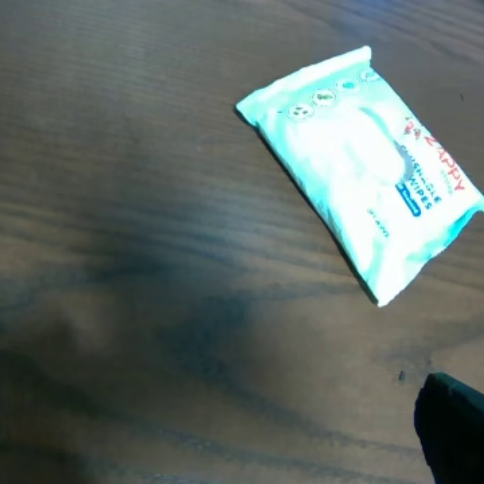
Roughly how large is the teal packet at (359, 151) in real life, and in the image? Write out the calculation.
Actual size ≈ 12.1 cm
Edges: (301, 70), (435, 256)
Apparent size = √((435 - 301)² + (256 - 70)²) = 229 px
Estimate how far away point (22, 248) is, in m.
0.188
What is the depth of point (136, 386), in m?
0.178
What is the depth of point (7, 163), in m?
0.202
